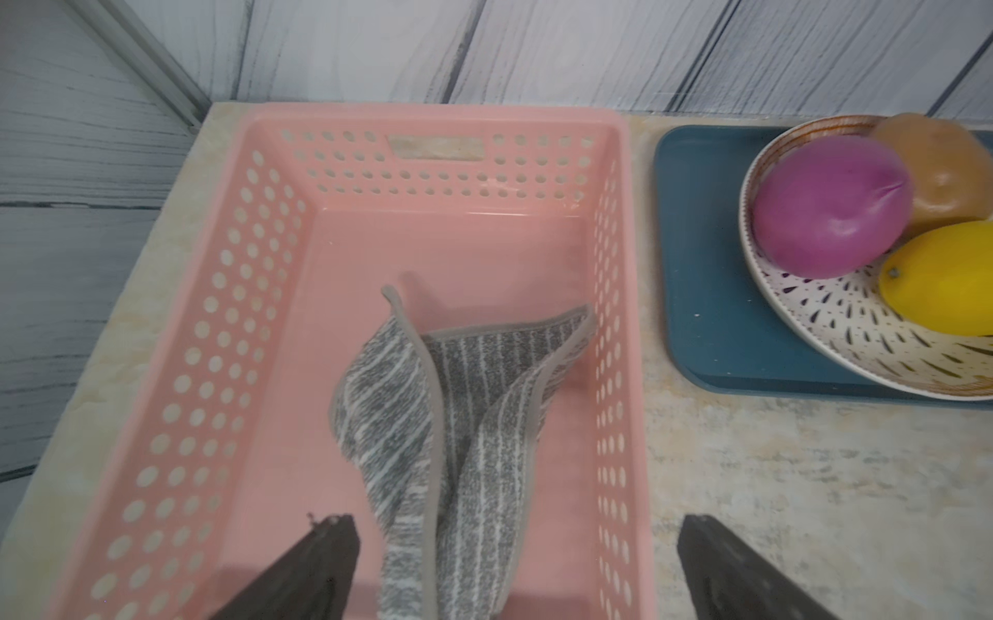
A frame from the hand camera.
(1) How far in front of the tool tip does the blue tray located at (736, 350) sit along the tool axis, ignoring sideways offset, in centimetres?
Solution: 14.6
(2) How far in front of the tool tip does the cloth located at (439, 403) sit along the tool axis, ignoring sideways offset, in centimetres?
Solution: 9.3
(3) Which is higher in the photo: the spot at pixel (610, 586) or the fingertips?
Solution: the fingertips
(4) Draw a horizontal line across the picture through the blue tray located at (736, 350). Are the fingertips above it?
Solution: no
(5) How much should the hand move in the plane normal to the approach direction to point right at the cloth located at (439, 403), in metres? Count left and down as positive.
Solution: (0.035, 0.041)
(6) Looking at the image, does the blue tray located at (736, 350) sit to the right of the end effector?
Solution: yes
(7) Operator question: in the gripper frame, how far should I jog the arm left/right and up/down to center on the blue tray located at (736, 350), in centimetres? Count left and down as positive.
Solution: (-16.4, 4.1)
